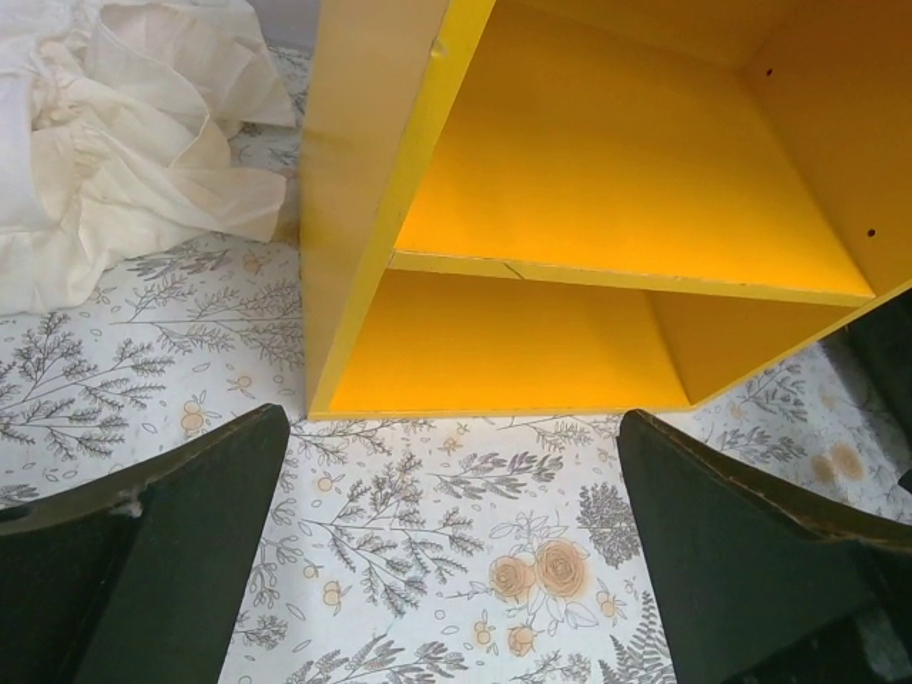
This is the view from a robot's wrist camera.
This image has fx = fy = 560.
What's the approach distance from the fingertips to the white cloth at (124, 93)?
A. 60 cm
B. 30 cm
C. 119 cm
B

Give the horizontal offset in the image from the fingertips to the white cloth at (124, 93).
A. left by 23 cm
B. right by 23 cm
A

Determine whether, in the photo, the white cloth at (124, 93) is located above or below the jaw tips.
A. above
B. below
A

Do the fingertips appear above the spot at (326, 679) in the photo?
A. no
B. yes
B

